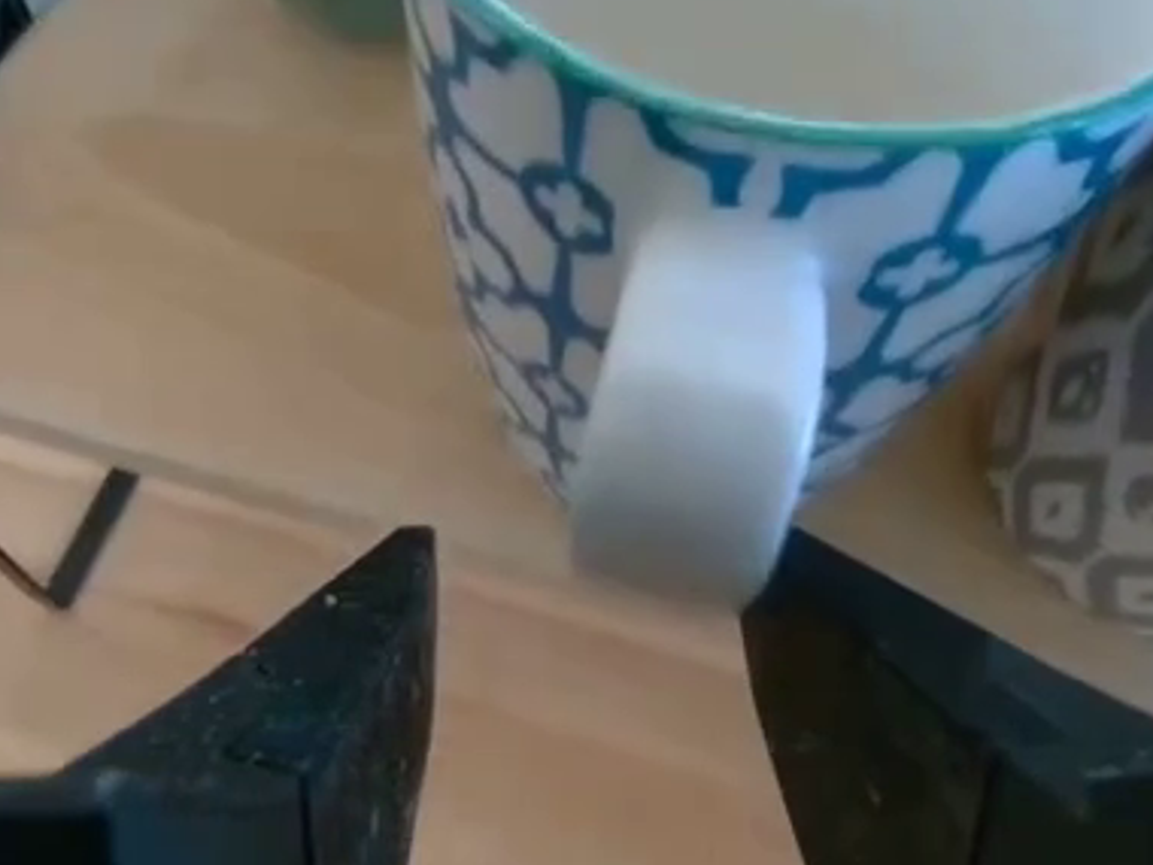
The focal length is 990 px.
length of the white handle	0.03 m
